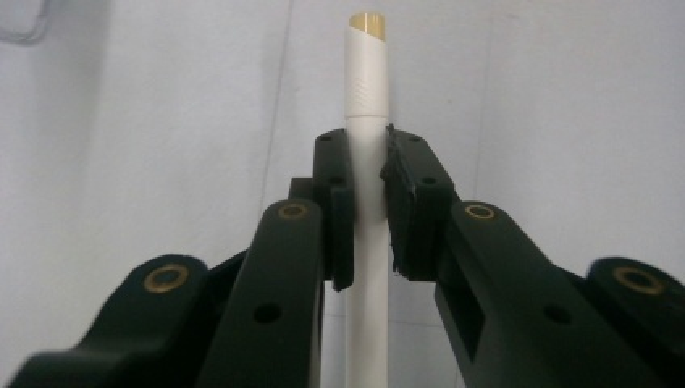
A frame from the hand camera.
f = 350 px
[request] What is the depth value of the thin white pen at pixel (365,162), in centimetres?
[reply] 11.3 cm
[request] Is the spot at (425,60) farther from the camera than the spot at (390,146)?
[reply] Yes
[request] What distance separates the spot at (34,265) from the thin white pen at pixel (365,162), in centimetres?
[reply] 14.1 cm
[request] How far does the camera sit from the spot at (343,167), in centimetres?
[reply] 9.5 cm
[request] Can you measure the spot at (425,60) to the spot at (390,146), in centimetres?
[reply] 6.6 cm
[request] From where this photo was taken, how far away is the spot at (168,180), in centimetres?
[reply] 14.5 cm
